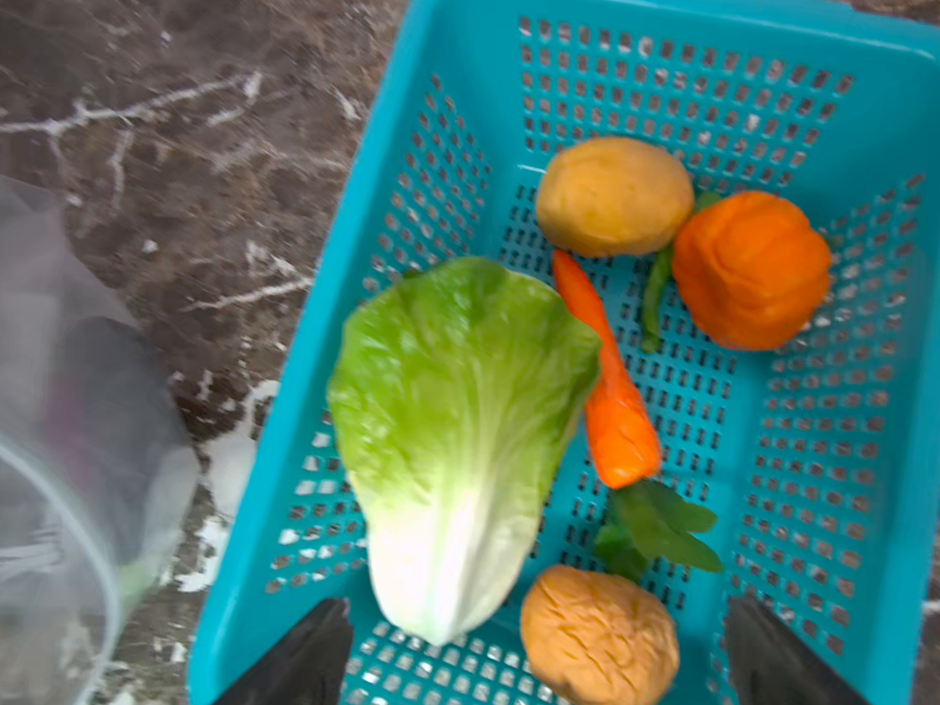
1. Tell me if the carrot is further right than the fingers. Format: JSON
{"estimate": true}
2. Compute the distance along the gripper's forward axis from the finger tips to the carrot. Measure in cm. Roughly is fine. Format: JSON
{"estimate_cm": 13}
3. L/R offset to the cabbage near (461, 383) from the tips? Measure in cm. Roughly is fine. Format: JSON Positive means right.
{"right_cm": -3}
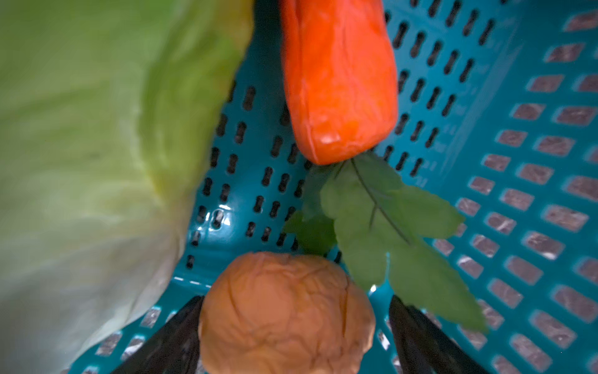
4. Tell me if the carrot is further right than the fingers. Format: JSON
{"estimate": true}
